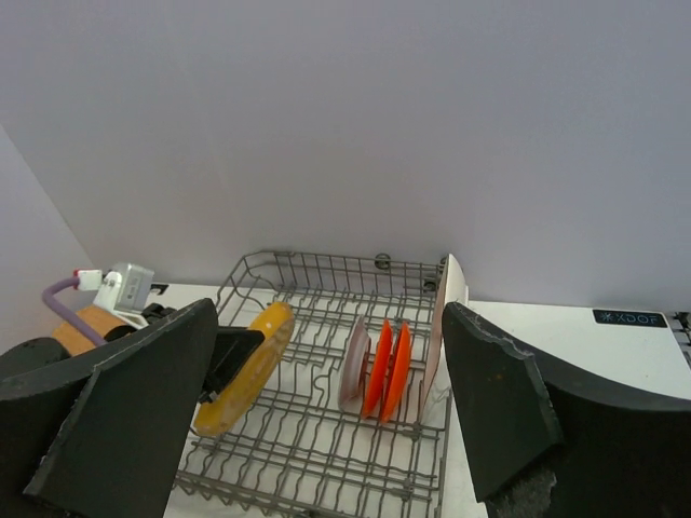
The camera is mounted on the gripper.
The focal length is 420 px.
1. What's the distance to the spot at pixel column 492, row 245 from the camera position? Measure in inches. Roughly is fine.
29 in
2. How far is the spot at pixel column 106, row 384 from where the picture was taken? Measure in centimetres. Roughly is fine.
8 cm
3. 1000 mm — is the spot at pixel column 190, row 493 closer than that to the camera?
Yes
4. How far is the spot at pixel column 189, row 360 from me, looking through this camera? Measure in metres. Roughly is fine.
0.13 m
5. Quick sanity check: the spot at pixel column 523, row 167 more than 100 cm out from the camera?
No
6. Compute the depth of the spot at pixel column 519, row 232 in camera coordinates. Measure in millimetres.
700 mm
